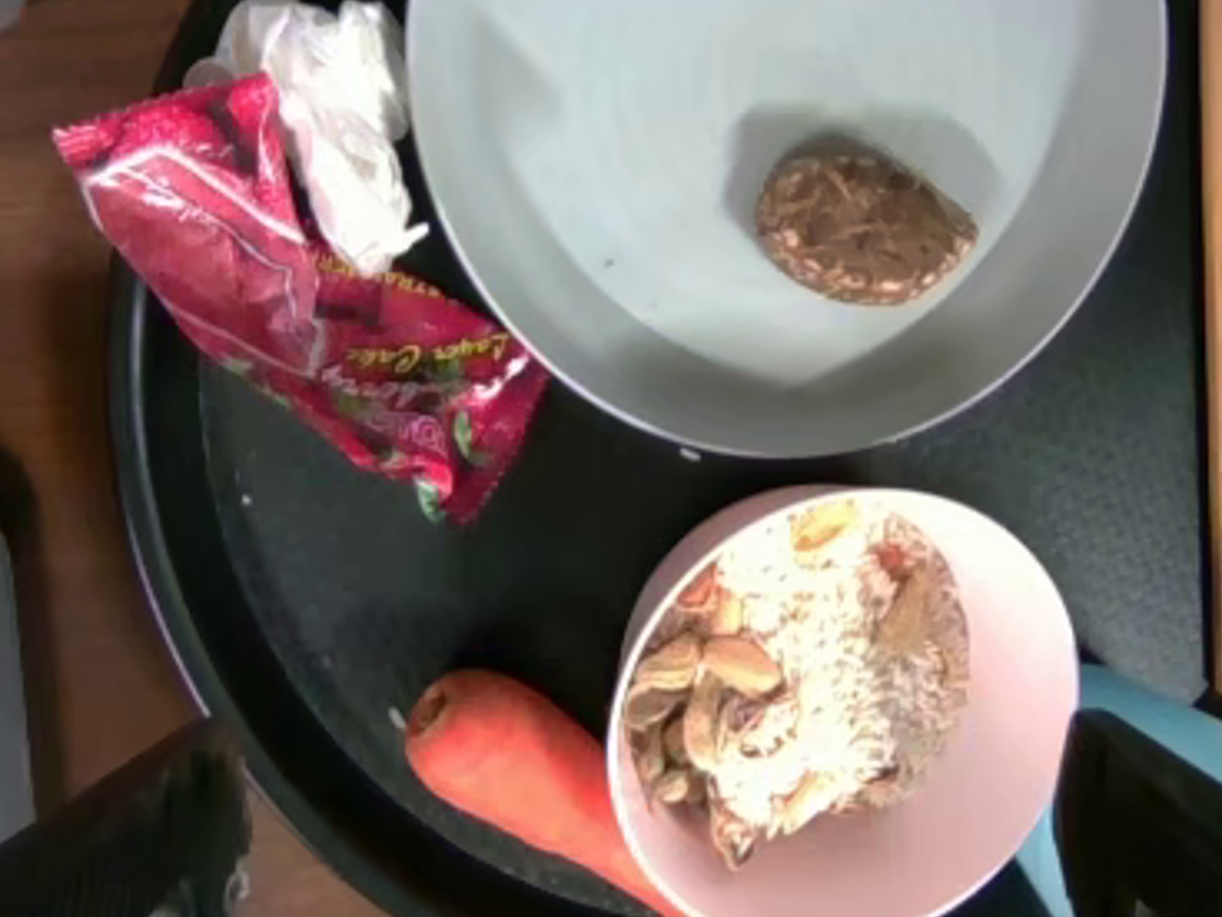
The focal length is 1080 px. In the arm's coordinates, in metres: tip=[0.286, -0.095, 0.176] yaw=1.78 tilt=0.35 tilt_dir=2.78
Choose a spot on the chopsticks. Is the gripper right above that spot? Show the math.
Chopsticks: at (1217, 260)
Spot straight below the gripper: (518, 414)
Offset right in the picture ≈ 0.195 m
Offset up in the picture ≈ 0.038 m
Picture right, in the arm's axes = (cos(yaw), sin(yaw)) = (cos(1.78), sin(1.78)) = (-0.208, 0.978)
Picture up, in the arm's axes = (-sin(yaw), cos(yaw)) = (-0.978, -0.208)
Move = offset right × picture right + offset up × picture up = 0.195 × (-0.208, 0.978) + 0.038 × (-0.978, -0.208) = (-0.078, 0.183) m
Goal = tip + move = (0.286, -0.095) + (-0.078, 0.183) = (0.208, 0.088) m
Length of the move = √((-0.078)² + 0.183²) = 0.199 m
Lined up (within 0.02 m)? 0.199 ≥ 0.02, so no
